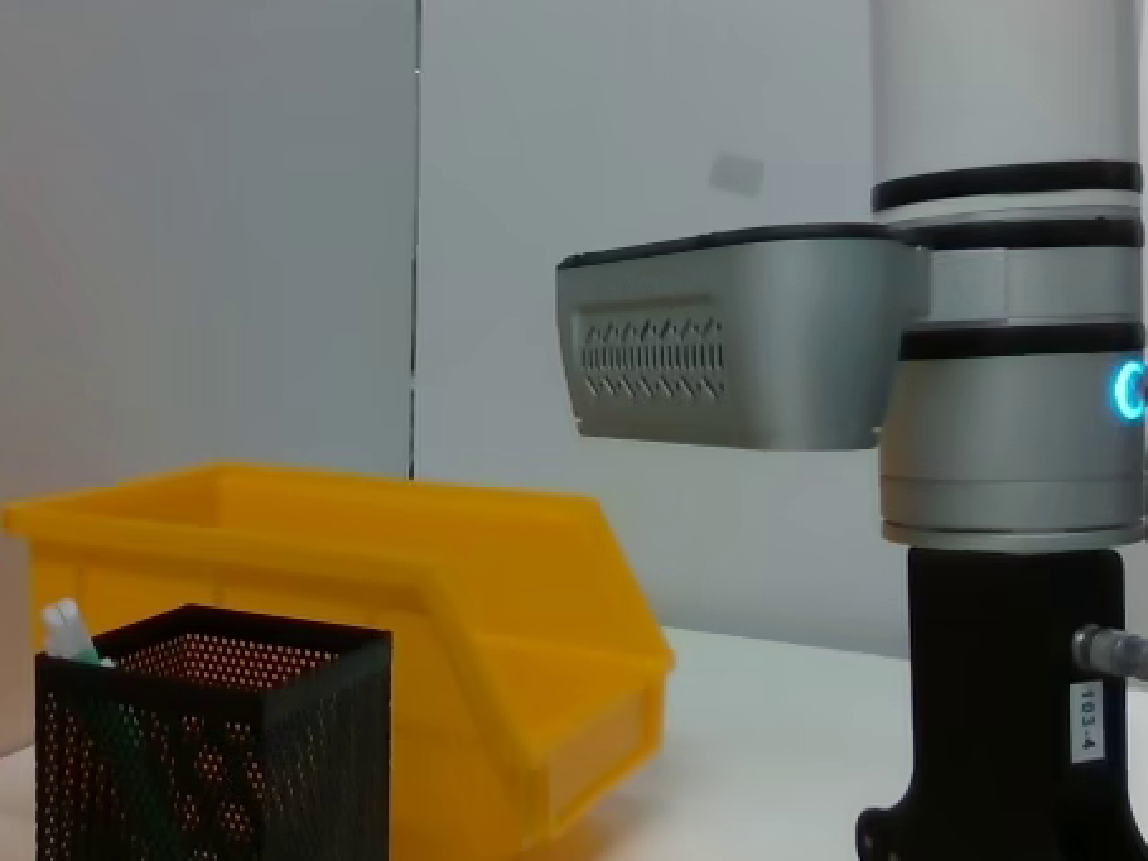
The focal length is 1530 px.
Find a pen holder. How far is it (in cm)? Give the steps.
Pixel: (213, 773)
Edges: (39, 829), (387, 829)
Size in the image = 387 − 39 = 348 px
True size ≈ 9.5 cm
Distance = focal length × true size ÷ size in the image = 1530 × 9.5 ÷ 348 = 41.8 cm
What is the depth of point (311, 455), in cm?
85.6
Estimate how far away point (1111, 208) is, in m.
0.336
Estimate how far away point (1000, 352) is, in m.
0.338
